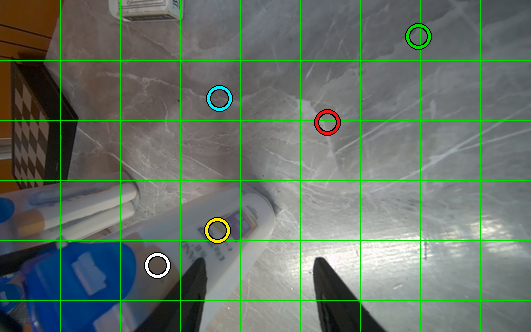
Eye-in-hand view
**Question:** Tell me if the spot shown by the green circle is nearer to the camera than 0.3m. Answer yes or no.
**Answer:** yes

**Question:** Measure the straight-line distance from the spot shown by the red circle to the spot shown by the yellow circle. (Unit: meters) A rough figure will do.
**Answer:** ~0.12m

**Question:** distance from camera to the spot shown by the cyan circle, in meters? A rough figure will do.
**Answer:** ~0.20m

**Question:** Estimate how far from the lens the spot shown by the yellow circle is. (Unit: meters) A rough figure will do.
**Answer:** ~0.13m

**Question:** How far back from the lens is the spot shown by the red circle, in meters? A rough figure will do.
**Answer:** ~0.15m

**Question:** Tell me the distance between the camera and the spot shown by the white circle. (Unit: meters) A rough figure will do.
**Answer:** ~0.09m

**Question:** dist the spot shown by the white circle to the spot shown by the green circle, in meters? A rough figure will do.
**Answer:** ~0.20m

